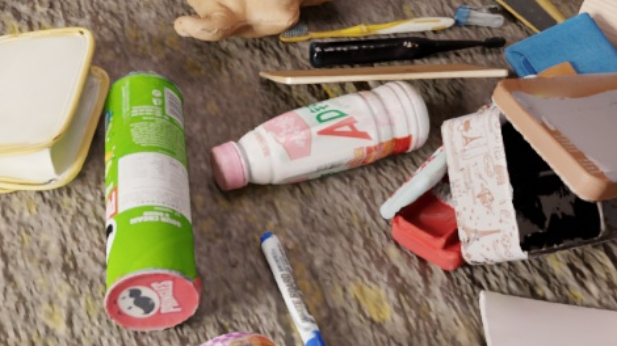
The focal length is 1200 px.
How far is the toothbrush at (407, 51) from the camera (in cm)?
124.4
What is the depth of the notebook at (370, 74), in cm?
115.0
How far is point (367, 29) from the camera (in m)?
1.252
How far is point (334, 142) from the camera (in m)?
1.055
